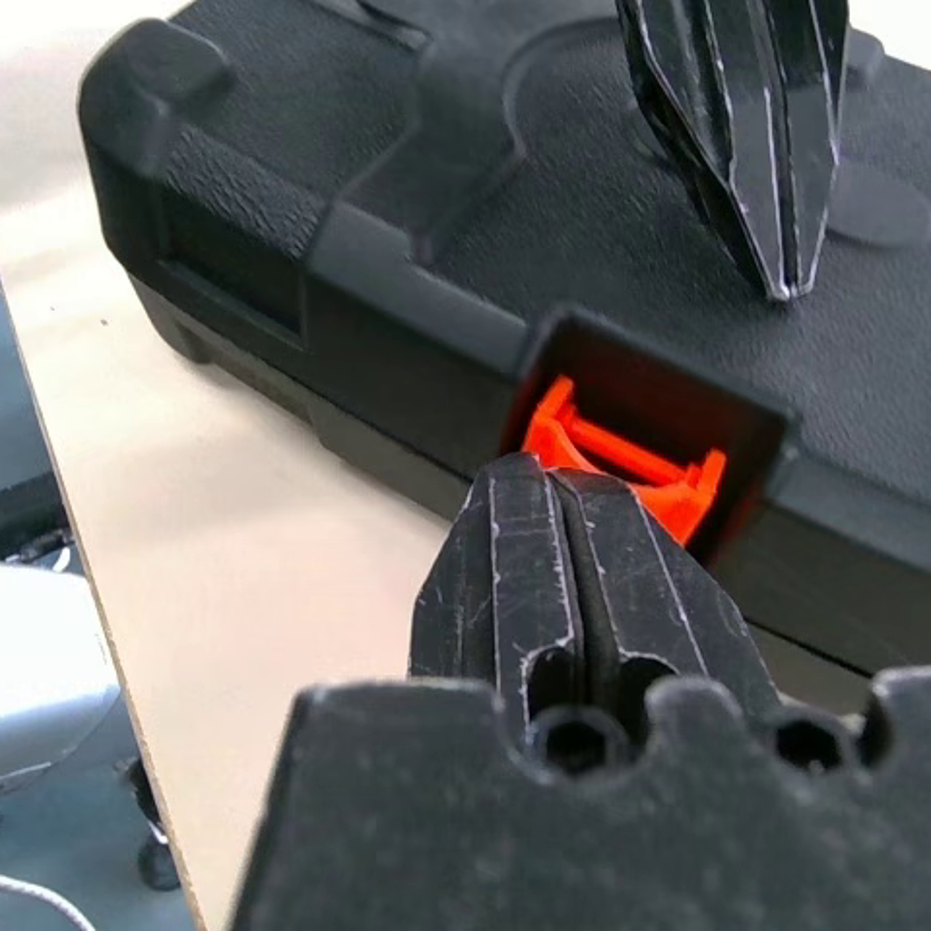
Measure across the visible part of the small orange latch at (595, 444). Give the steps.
Actual span ≈ 3.0 cm
Edge pixels: (532, 413), (713, 503)
Apparent span = √((713 − 532)² + (503 − 413)²) = 202 px
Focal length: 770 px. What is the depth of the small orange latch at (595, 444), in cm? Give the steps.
Depth = focal length × actual span / apparent span = 770 × 3.0 / 202 = 11.4 cm
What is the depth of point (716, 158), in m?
0.126
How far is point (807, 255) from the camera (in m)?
0.127
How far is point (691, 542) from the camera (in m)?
0.126
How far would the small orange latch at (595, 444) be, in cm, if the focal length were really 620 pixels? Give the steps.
Depth = focal length × actual span / apparent span = 620 × 3.0 / 202 = 9.2 cm
